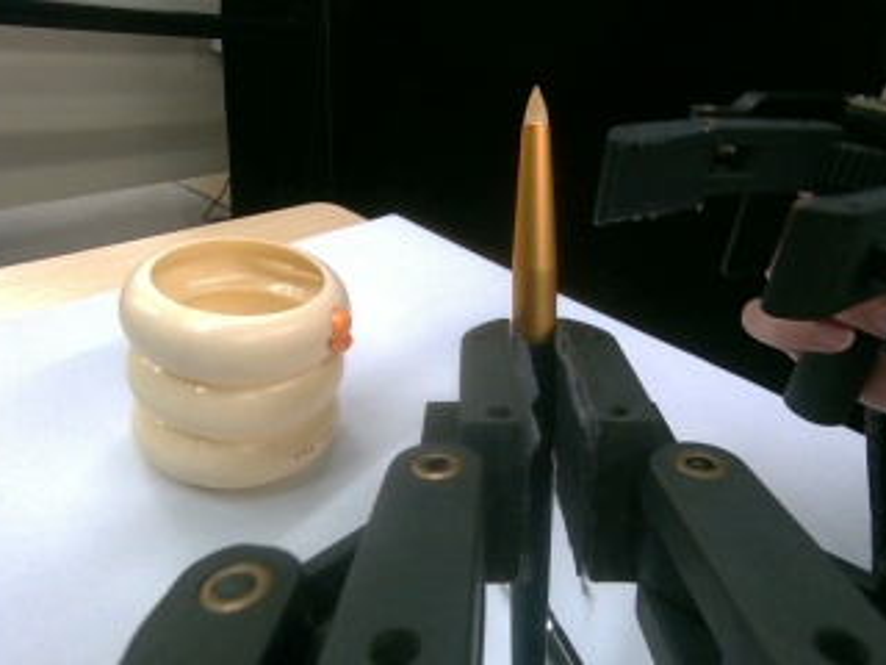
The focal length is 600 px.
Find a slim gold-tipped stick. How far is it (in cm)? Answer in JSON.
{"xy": [535, 245], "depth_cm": 8.7}
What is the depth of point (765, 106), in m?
0.197
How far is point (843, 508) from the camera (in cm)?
38.6
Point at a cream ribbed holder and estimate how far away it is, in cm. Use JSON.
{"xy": [242, 372], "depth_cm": 25.7}
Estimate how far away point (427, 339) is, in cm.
45.7
